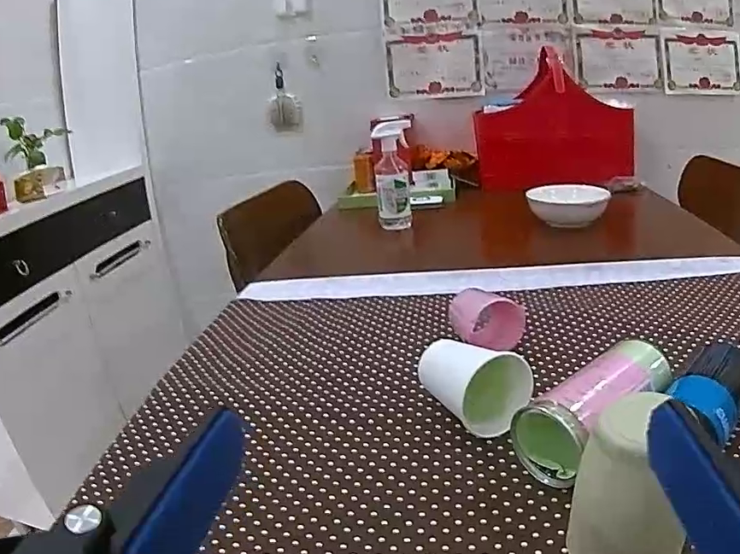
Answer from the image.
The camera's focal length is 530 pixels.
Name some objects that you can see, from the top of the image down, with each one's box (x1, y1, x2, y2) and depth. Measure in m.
1. red basket: [473, 47, 635, 190]; 1.294 m
2. green potted plant: [0, 117, 71, 202]; 1.064 m
3. clear spray bottle: [372, 120, 412, 230]; 1.041 m
4. brown wooden chair: [217, 180, 321, 291]; 1.062 m
5. white bowl: [526, 184, 611, 227]; 0.956 m
6. pink cup: [449, 288, 526, 351]; 0.552 m
7. white paper cup: [419, 339, 533, 438]; 0.430 m

